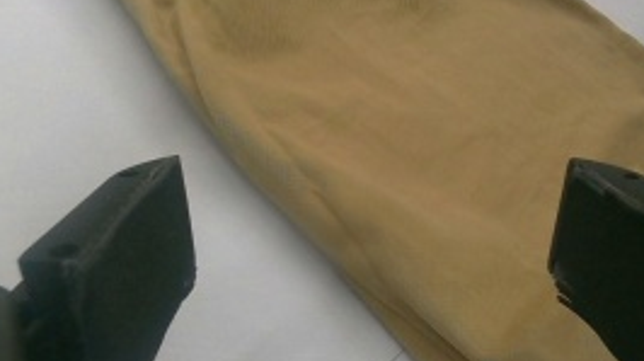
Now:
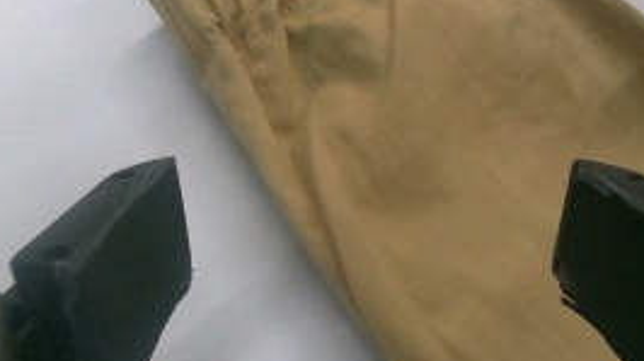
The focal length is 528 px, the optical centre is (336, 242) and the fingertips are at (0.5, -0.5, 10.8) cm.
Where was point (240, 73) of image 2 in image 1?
out of view
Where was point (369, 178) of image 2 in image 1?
[222, 25]
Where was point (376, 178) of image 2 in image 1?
[228, 25]
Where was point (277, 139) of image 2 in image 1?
[157, 10]
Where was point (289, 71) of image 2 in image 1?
out of view
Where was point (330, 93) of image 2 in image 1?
out of view
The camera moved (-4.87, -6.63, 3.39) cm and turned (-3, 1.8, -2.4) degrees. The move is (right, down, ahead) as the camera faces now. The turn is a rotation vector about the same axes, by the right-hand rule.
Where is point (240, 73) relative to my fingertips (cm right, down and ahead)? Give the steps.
Match in image 1: out of view, so can't triangulate
Depth by eye ≈ 14.4 cm
Right of the camera = (x − centre x) × depth ÷ focal length = (240 − 336) × 14.4 ÷ 528 = -2.6 cm
Down from the camera = (y − centre y) × depth ÷ focal length = (73 − 242) × 14.4 ÷ 528 = -4.6 cm
From the fingertips = (right, down, depth) − fingertips = (-2.6, -4.6, 14.4) − (0.5, -0.5, 10.8) = (-3.1, -4.1, 3.6) cm
Between the fingers? no
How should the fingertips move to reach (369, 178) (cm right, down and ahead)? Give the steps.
Match in image 1: (222, 25)
Lens distortion: small
Without the rotation = (222, 25) rotated by (3, -1.8, 2.4) degrees = (212, -15)
Parallax in y = -15 − 178 = -193 px
Pixels from centre = -15 − 242 = -257 px
Depth = (focal length × move down − pixels from centre × move ahead) ÷ parallax = (528 × (-6.63) − (-257) × 3.39) ÷ (-193) = (-3500.64 − (-871.23)) ÷ (-193) = -2629.41 ÷ (-193) = 13.6 cm
Right of the camera = (x − centre x) × depth ÷ focal length = (369 − 336) × 13.6 ÷ 528 = 0.8 cm
Down from the camera = (y − centre y) × depth ÷ focal length = (178 − 242) × 13.6 ÷ 528 = -1.6 cm
From the fingertips = (right, down, depth) − fingertips = (0.8, -1.6, 13.6) − (0.5, -0.5, 10.8) = (0.3, -1.1, 2.8) cm
Between the fingers? no
